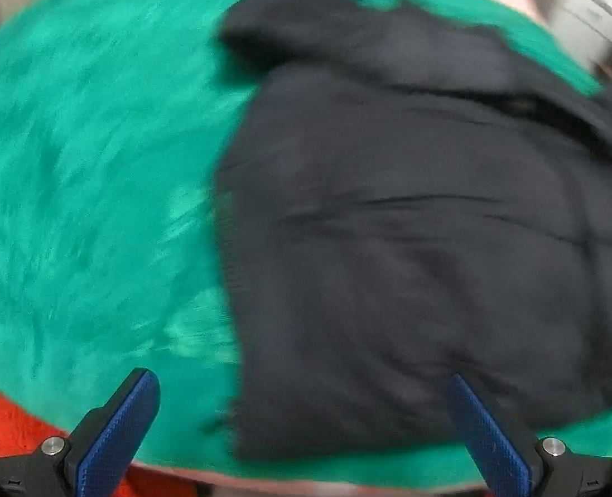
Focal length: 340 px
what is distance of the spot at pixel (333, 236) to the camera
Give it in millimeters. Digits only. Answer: 194
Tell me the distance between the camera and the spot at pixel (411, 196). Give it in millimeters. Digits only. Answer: 207
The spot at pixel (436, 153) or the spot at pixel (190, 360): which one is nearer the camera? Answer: spot at pixel (190, 360)
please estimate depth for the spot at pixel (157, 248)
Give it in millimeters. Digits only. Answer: 219
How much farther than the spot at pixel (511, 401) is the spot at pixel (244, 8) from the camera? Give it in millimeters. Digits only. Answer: 130
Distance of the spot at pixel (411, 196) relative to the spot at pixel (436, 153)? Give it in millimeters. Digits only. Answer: 50
